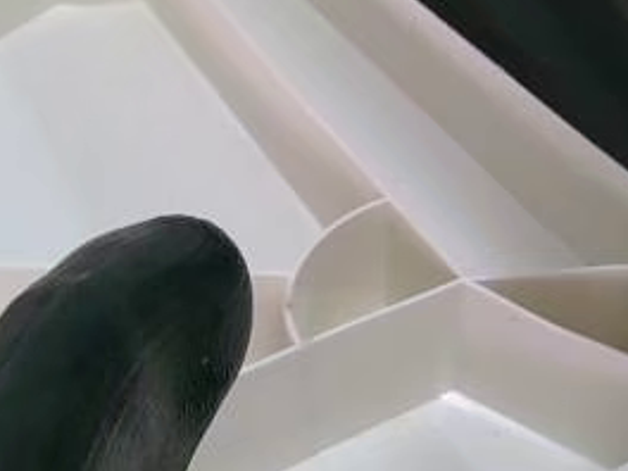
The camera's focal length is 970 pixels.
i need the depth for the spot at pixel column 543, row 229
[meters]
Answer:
Measured from the camera, the spot at pixel column 543, row 229 is 0.212m away.
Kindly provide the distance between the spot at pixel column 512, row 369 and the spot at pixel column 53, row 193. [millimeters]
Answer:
Measured point to point, the spot at pixel column 512, row 369 and the spot at pixel column 53, row 193 are 122mm apart.
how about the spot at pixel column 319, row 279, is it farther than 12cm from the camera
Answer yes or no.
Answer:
yes
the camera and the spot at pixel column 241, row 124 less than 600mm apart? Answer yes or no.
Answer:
yes
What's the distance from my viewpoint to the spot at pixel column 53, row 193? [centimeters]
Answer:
The spot at pixel column 53, row 193 lies at roughly 23.5cm from the camera.
